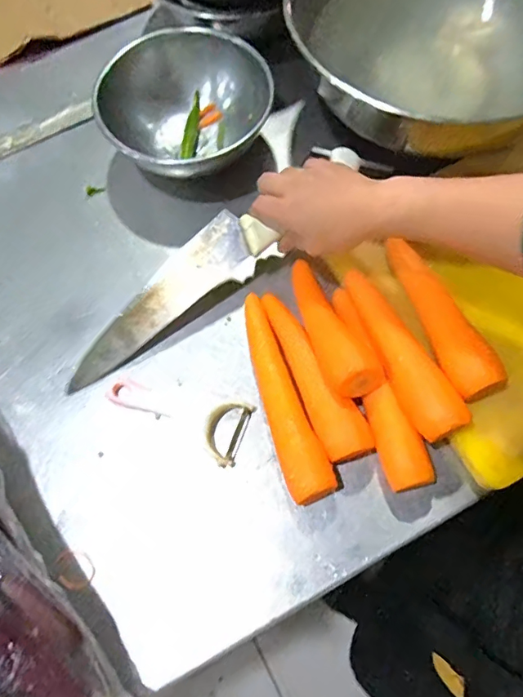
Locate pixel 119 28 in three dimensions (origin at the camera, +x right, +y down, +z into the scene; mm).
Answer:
(-204, -459, 689)

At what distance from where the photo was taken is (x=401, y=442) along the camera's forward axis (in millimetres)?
425

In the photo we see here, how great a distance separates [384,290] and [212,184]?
245 millimetres

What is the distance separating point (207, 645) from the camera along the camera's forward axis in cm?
40.2

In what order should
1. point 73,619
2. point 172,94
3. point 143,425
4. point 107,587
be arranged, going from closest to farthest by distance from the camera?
point 73,619 → point 107,587 → point 143,425 → point 172,94

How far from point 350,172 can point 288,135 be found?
0.18m

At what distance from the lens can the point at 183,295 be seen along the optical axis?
1.612 feet

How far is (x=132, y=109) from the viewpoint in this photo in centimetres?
53.7

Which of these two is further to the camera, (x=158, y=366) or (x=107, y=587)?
(x=158, y=366)

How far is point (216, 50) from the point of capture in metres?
0.54

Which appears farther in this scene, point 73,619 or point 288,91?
point 288,91

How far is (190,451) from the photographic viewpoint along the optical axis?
465mm

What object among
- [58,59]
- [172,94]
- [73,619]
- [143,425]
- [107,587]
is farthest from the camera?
[58,59]

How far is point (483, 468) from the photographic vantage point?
0.42 meters

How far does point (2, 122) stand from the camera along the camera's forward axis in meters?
0.65

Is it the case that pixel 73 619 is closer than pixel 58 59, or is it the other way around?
pixel 73 619

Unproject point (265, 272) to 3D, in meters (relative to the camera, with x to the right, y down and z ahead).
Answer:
(0.005, -0.082, 0.517)

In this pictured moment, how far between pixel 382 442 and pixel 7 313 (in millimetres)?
418

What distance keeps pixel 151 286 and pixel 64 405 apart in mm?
147

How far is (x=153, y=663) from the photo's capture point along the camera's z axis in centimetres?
39.9

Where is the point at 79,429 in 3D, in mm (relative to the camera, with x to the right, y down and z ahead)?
(-178, 80, 469)

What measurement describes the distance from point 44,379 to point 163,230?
8.17 inches

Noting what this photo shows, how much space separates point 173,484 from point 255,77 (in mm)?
453
